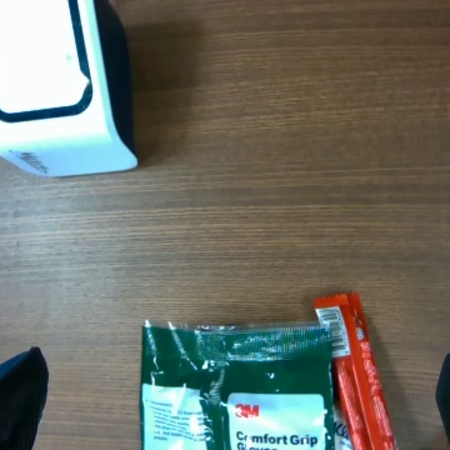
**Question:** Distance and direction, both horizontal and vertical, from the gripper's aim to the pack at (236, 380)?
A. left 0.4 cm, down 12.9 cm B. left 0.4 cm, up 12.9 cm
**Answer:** A.

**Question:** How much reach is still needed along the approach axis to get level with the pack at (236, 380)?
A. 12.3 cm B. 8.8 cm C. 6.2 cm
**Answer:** A.

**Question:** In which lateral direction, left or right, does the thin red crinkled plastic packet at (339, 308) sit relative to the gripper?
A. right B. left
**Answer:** A.

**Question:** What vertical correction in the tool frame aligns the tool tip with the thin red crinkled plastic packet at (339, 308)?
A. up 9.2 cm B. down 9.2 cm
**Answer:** B.

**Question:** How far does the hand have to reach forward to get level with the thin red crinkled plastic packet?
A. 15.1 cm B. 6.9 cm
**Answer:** A.

